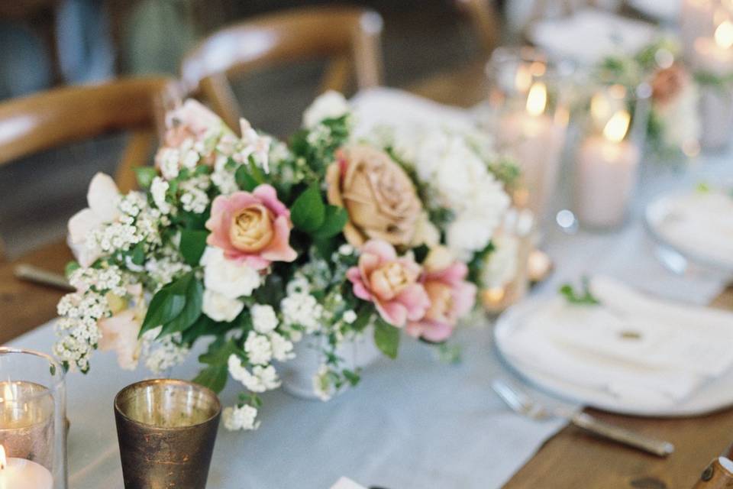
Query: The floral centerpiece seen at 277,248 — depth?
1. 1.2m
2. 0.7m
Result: 1
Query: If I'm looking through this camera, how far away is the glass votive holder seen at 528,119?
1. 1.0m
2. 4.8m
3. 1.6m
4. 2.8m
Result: 3
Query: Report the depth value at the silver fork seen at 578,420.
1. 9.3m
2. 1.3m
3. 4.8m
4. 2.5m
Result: 2
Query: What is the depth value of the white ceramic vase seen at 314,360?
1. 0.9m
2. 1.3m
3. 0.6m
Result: 2
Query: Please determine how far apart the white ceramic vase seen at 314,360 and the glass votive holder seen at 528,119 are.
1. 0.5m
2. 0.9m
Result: 1
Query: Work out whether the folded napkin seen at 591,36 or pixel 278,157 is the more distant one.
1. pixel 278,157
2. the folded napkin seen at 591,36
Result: 2
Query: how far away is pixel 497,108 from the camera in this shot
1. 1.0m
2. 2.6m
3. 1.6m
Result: 3
